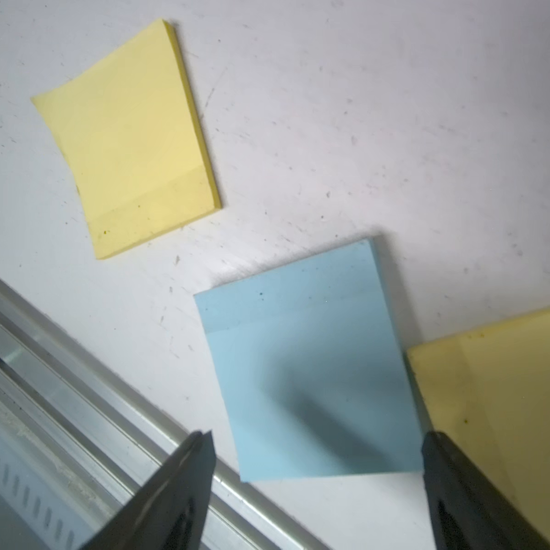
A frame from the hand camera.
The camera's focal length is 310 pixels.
Query: Is the light blue sticky note located at 307,363 higher or lower than the gripper's aim point in the wrist camera, and by what distance?
Result: 0.7 centimetres up.
Query: how far left or right do the fingers have to go to be in line with the light blue sticky note located at 307,363
Result: 0.2 centimetres left.
Query: Does the TCP fall short of the light blue sticky note located at 307,363 after 1 centimetre along its heading? Write 1 for yes and 0 for no.
Result: 1
